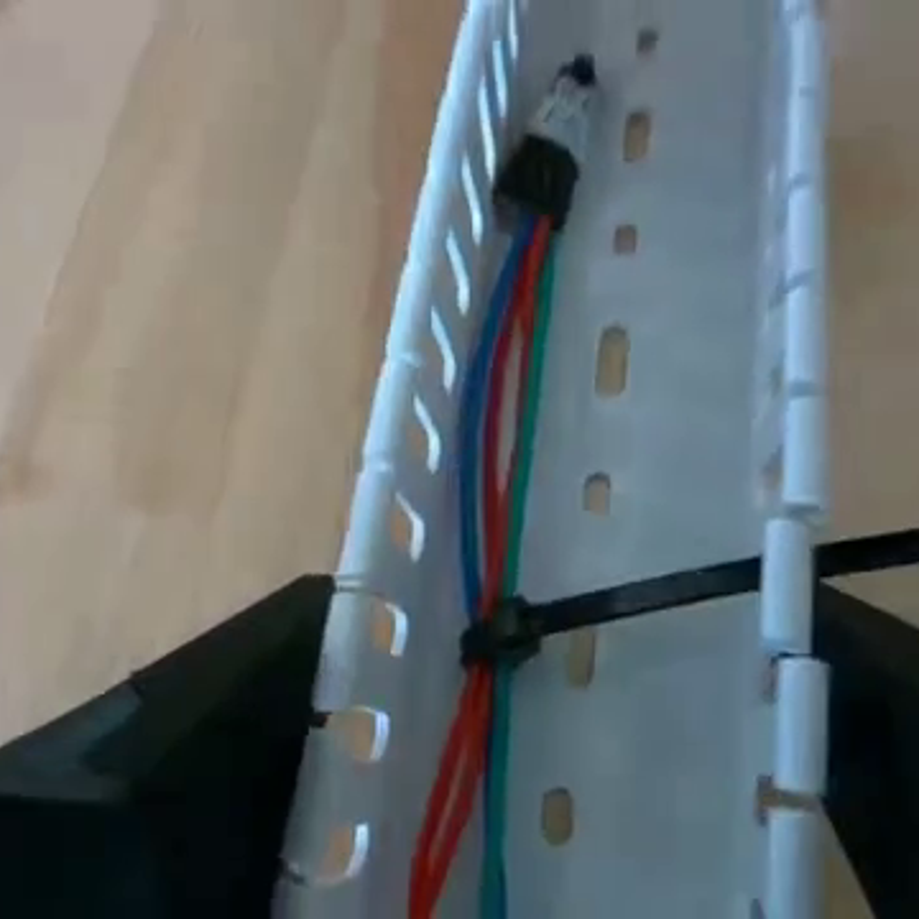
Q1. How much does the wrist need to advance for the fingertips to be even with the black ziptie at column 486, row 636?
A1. About 13mm.

